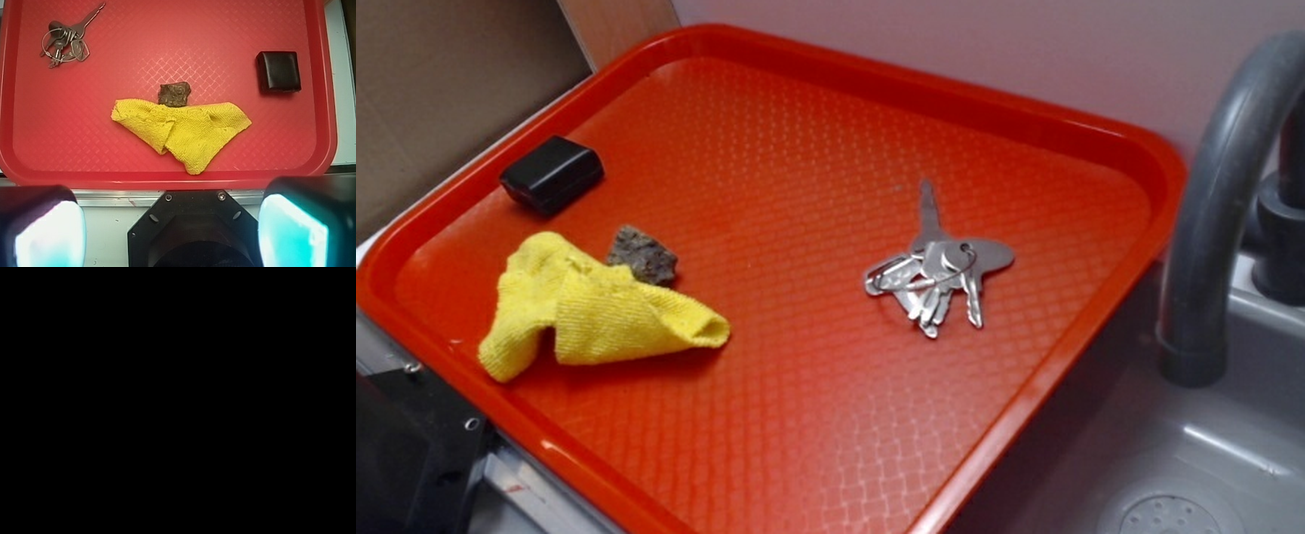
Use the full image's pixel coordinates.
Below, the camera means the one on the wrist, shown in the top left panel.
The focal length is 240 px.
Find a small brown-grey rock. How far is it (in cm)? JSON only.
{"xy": [174, 94], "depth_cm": 29.3}
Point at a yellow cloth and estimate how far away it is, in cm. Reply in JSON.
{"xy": [185, 127], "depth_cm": 28.6}
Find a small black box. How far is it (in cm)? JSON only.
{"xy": [278, 71], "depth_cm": 28.4}
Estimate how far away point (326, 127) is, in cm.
28.2
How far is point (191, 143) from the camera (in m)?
0.284
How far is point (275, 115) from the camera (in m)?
0.297
